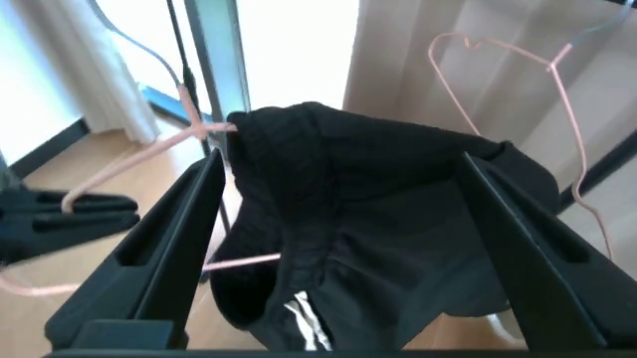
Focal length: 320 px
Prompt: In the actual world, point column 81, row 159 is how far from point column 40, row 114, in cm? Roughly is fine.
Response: approximately 26 cm

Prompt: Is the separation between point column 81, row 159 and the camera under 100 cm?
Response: no

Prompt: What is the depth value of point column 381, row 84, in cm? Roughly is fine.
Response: approximately 75 cm

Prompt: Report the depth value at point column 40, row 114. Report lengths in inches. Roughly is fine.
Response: approximately 58 in

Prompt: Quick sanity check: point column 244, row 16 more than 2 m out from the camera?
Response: no

